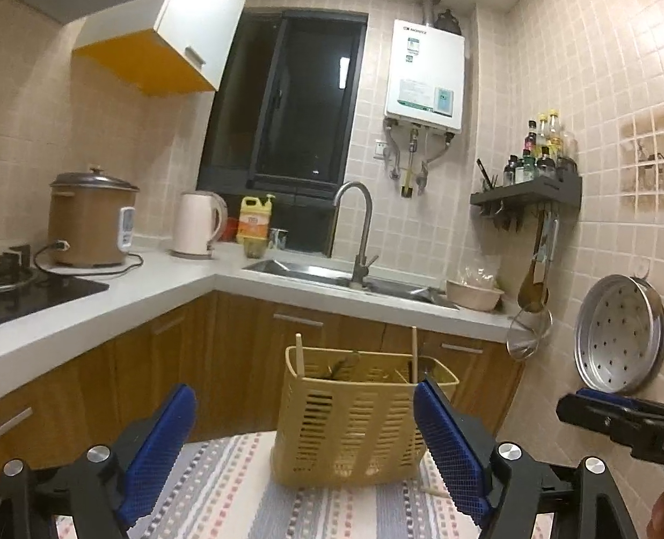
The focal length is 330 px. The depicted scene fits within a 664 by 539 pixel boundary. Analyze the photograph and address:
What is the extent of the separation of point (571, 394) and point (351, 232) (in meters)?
1.36

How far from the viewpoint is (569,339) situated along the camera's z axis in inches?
29.15

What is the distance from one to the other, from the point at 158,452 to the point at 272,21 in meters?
2.00

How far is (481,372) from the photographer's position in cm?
94.3

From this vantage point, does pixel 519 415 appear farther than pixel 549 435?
Yes

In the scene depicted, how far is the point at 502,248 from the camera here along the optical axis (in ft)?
4.13

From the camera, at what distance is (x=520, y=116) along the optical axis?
3.861ft

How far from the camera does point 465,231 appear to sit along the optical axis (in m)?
1.32

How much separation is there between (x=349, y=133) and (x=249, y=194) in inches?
21.87

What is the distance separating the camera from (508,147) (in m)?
1.26

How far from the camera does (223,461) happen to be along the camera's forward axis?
32.1 cm

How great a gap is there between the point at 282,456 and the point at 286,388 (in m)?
0.08

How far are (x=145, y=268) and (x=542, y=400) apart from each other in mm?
1218

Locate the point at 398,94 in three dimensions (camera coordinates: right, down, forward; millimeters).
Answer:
(296, -766, 1276)

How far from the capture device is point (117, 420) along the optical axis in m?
0.49

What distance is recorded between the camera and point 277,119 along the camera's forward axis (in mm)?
1511

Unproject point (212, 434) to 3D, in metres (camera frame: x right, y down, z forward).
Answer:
(-0.412, 0.572, 0.997)

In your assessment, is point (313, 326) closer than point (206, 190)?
Yes

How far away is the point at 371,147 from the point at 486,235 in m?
0.64

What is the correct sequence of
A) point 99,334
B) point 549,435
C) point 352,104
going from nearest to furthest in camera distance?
point 99,334 < point 549,435 < point 352,104

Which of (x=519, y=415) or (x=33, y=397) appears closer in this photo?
(x=33, y=397)

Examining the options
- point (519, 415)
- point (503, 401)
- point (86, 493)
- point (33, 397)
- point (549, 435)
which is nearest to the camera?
point (86, 493)

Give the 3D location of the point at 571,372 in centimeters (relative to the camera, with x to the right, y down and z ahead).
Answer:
(66.1, 25.7, 69.3)
